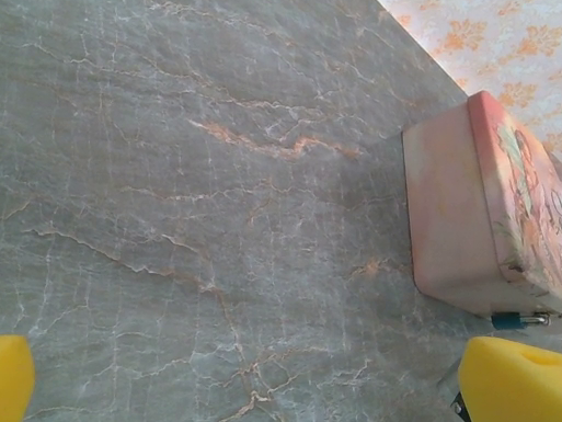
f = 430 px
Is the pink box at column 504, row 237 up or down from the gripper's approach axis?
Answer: For pointing at the pink box at column 504, row 237, the required vertical shift in the tool frame is down.
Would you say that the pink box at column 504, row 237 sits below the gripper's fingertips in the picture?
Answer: No.
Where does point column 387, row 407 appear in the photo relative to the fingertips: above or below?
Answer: Point column 387, row 407 appears below the fingertips in the photo.
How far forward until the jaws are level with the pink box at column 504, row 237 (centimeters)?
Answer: Ignoring sideways offset, the pink box is ahead of the fingertips along the gripper's pointing direction by 21.3 cm.
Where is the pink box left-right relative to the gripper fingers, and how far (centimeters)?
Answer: The lateral offset of the pink box from the gripper fingertips is 19.6 cm right.
